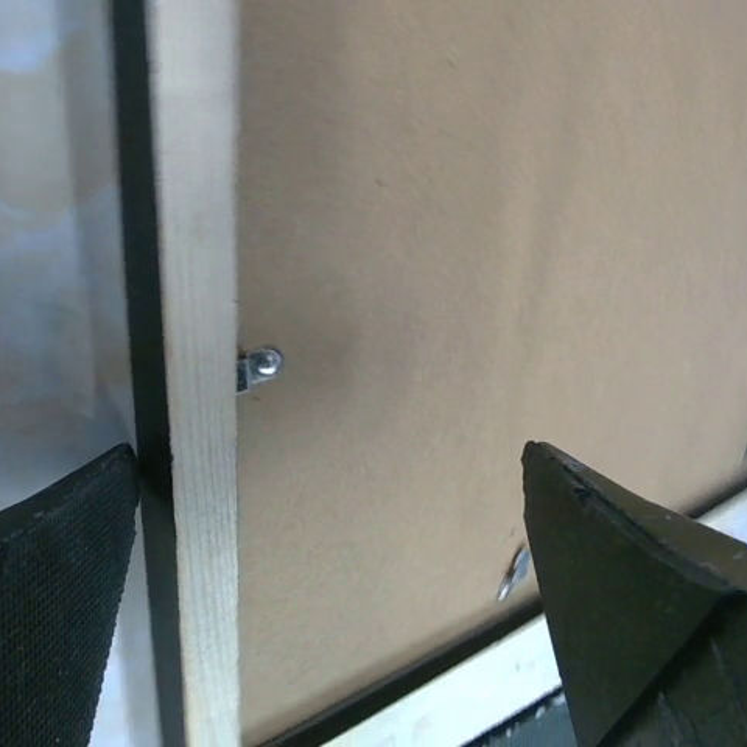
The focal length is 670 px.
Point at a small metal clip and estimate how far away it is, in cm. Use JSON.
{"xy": [260, 364], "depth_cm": 16.3}
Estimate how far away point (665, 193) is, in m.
0.245
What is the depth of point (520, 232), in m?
0.204
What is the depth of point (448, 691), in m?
0.274
